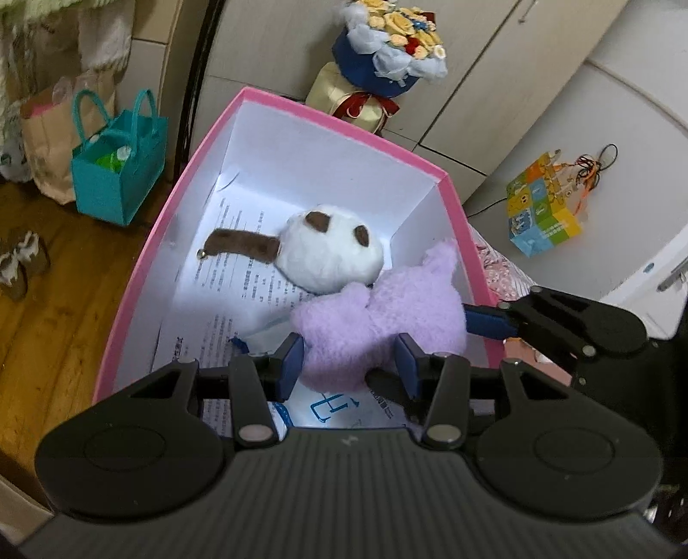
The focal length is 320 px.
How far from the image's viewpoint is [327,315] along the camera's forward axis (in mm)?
155

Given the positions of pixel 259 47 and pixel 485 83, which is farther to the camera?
pixel 485 83

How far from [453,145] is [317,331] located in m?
1.035

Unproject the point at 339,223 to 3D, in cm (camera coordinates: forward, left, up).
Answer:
(23.8, 0.6, 3.1)

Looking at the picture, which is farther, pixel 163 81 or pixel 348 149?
pixel 163 81

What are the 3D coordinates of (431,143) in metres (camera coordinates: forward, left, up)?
(0.994, -0.282, 0.407)

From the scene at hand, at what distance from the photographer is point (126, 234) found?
2.880ft

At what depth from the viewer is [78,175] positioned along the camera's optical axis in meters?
0.553

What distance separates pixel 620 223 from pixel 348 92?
0.757 metres

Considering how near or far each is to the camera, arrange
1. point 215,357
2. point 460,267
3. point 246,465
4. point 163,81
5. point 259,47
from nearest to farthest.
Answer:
point 246,465 < point 215,357 < point 460,267 < point 259,47 < point 163,81

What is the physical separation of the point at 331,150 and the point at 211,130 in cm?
12.1

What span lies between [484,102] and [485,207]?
1.375ft

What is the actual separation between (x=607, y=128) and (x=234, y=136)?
1.017 m

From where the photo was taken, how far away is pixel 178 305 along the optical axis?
0.687ft

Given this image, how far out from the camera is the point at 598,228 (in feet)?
2.180

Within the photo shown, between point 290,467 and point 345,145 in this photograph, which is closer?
point 290,467

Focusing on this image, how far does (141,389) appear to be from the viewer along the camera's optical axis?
0.232 ft

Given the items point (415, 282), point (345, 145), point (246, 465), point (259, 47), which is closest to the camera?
point (246, 465)

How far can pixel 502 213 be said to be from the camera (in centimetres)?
104.7

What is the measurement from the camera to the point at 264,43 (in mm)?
676

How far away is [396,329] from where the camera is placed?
158 millimetres

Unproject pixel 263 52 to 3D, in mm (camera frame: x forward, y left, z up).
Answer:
(698, 224, 566)

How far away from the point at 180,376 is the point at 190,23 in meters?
1.111
